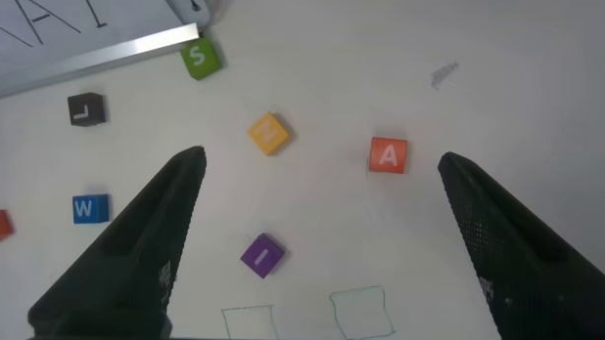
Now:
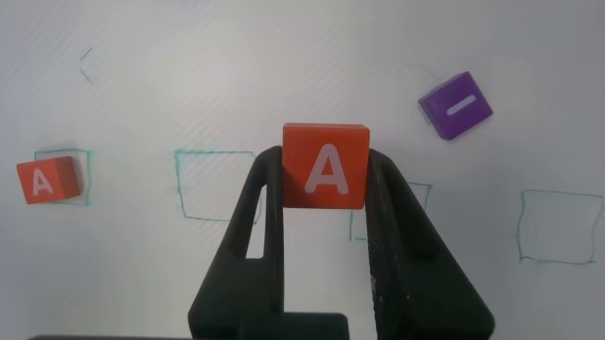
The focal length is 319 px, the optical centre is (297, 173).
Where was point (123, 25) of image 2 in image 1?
[73, 253]
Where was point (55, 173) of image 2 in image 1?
out of view
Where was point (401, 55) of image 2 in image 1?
[227, 231]
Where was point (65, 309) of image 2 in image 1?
out of view
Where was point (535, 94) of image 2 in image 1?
[312, 233]
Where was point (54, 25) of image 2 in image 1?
[37, 262]
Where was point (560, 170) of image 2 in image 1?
[347, 275]
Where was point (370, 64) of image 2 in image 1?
[211, 241]
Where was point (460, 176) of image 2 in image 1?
[287, 295]
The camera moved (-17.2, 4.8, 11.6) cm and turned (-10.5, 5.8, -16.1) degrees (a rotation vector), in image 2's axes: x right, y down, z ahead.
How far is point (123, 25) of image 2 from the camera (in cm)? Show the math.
Match in image 1: (73, 253)
Lens distortion: small
Without the rotation = (73, 253) rotated by (10.5, -5.8, 16.1) degrees = (18, 124)
Shift in x = 18 - 123 = -105 px
Pixels from centre = 18 - 297 = -279 px
Depth = (focal length × move right - pixels from centre × move ahead) / shift = (319 × (-17.2) - (-279) × 11.6) / (-105) = (-5486.8 - (-3236.4)) / (-105) = -2250.4 / (-105) = 21.4 cm
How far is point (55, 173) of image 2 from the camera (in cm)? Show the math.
Match in image 1: out of view, so can't triangulate
Depth ≈ 21.4 cm
